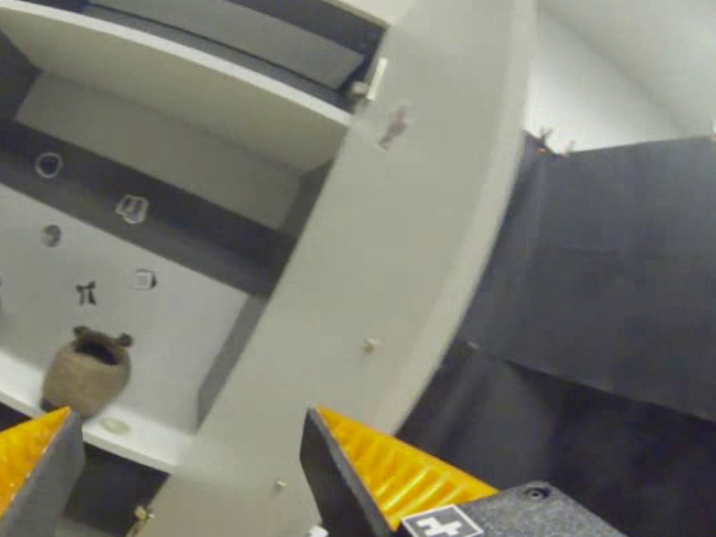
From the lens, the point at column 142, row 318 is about 61.3 cm away.
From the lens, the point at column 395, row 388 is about 17.6 cm away.
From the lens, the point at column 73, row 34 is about 34.8 cm away.
